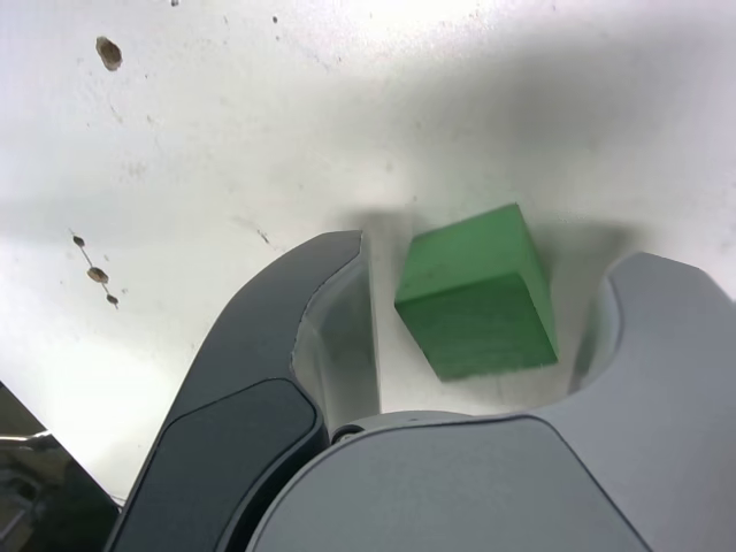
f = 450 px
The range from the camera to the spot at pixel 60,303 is 253 millimetres.
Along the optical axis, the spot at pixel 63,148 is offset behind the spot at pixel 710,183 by 52 millimetres.
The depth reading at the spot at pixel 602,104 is 128 millimetres.
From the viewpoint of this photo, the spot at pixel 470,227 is 149 millimetres away.
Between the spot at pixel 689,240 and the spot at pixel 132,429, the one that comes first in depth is the spot at pixel 689,240.
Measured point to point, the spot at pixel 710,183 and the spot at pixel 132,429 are 366 millimetres apart.
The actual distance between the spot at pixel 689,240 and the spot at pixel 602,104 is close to 56 millimetres.
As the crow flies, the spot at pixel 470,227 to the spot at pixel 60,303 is 235 millimetres.
